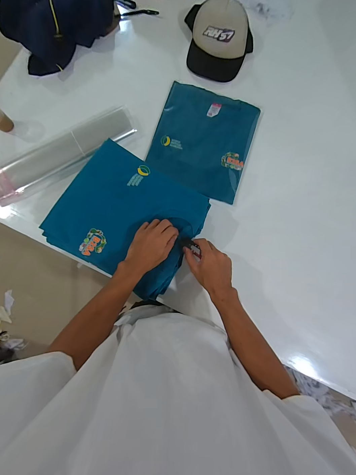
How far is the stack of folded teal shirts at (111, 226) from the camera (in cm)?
55.3
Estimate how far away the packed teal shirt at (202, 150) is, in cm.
63.6
